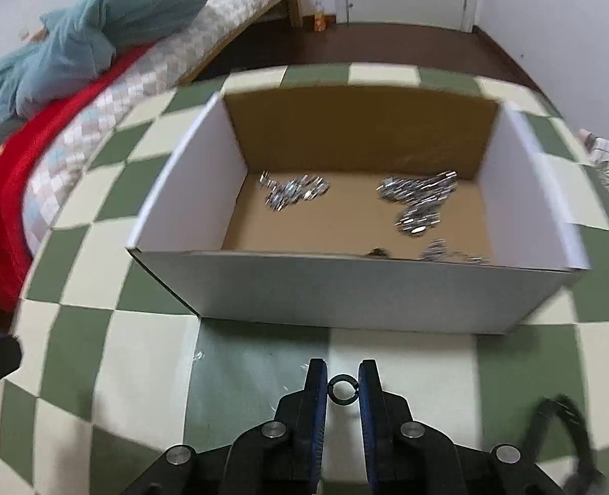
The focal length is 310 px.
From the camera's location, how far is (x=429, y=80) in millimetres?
295

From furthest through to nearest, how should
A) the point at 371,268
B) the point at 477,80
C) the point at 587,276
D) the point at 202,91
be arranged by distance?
the point at 202,91, the point at 477,80, the point at 587,276, the point at 371,268

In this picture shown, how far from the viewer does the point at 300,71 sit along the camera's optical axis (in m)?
0.33

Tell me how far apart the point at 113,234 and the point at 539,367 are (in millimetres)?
315

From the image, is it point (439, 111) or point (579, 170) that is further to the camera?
point (579, 170)

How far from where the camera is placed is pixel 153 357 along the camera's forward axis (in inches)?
6.40

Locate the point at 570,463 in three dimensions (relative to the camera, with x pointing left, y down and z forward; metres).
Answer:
(-0.140, 0.111, 0.088)

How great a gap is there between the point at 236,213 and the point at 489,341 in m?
0.18

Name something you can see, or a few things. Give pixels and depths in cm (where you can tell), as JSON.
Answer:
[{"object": "white cardboard box", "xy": [344, 295], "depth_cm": 12.2}, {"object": "black band", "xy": [567, 447]}, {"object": "silver bracelet", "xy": [294, 189]}, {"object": "small dark ring", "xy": [343, 390]}]

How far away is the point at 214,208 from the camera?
0.607 feet

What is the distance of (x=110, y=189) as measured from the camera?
0.27 meters

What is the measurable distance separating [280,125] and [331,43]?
1.72 meters

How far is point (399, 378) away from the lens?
0.14 m

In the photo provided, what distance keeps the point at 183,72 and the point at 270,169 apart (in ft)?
1.65

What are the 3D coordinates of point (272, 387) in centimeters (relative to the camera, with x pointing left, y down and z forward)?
(1.7, 6.9, 14.5)

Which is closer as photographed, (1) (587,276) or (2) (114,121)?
(1) (587,276)

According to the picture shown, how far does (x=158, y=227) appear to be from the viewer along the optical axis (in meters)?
0.13

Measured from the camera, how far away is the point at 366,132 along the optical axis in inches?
7.42
